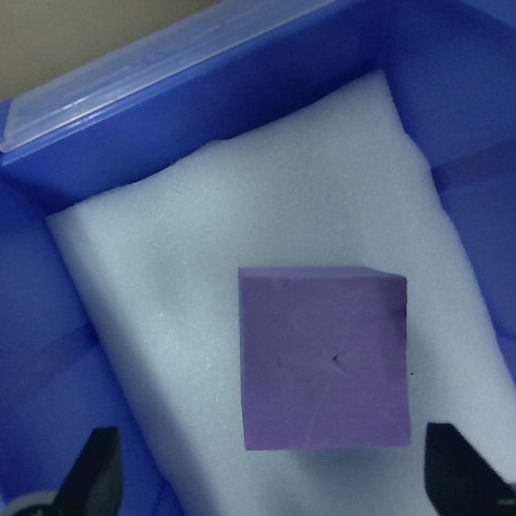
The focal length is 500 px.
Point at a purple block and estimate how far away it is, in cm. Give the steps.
Pixel: (326, 356)
Opposite edges: (241, 360), (405, 356)
Size in the image = sqrt((405 - 241)^2 + (360 - 356)^2) = 164 px
Real size ≈ 5.6 cm
Depth = focal length * real size / size in the image = 500 * 5.6 / 164 = 17.1 cm
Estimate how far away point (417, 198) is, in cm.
22.7
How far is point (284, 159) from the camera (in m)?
0.23
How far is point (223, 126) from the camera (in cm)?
22.2
